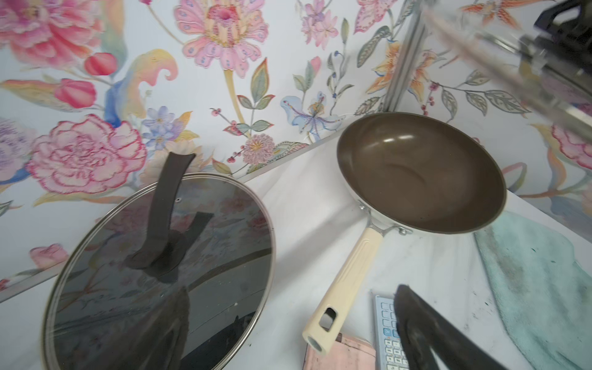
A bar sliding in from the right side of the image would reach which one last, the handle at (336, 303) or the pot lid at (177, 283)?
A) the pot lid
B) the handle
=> A
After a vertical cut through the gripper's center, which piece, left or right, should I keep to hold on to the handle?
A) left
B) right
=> B
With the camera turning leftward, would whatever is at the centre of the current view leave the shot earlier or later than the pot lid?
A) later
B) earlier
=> B
